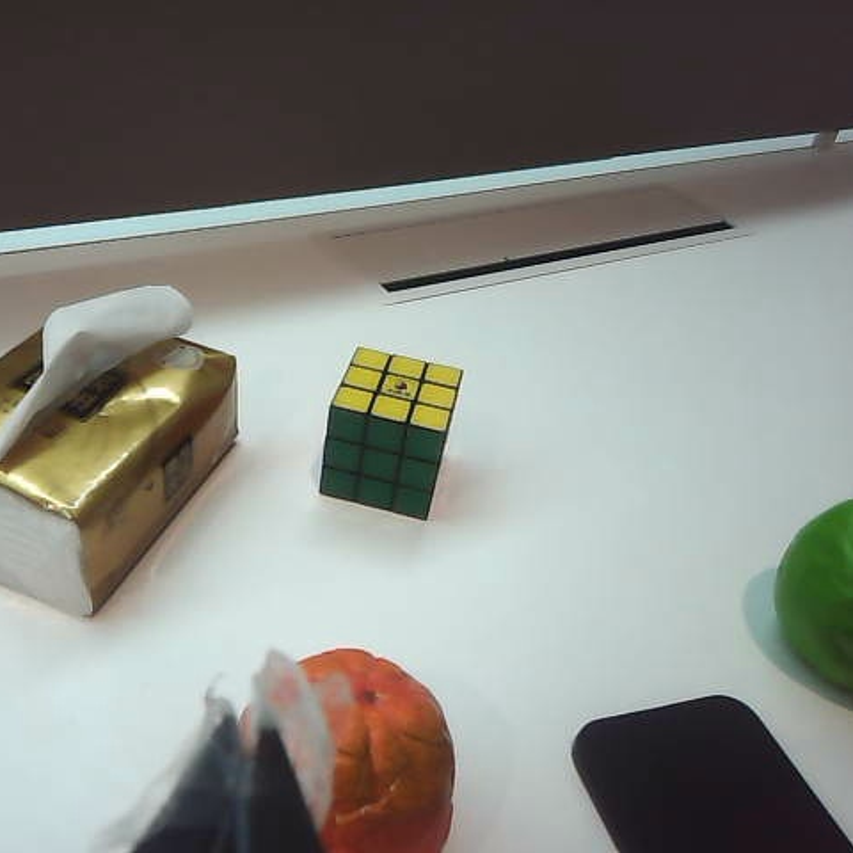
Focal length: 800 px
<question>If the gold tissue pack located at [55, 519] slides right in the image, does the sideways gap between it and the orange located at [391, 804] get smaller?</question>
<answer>yes</answer>
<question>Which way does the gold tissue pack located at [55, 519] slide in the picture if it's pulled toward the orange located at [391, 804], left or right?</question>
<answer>right</answer>
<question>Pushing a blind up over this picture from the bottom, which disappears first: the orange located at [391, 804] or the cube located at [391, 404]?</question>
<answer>the orange</answer>
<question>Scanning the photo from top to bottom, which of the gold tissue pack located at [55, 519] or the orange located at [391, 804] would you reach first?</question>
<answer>the gold tissue pack</answer>
